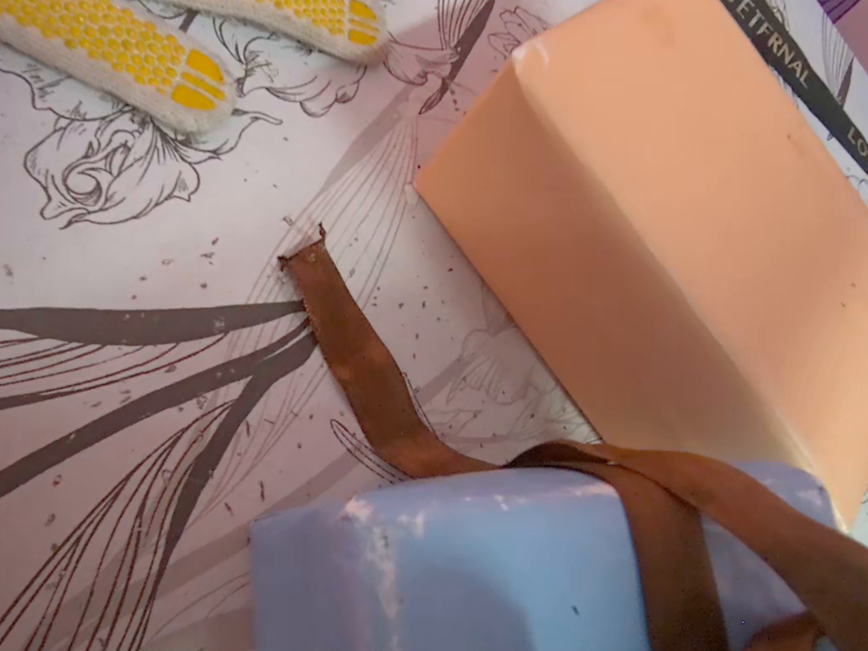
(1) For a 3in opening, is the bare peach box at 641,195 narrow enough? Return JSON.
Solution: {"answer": false}
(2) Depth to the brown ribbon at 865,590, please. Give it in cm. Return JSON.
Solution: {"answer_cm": 10.3}
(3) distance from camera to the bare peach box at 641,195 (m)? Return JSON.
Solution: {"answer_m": 0.170}
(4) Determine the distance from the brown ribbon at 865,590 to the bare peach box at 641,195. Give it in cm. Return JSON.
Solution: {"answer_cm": 11.2}
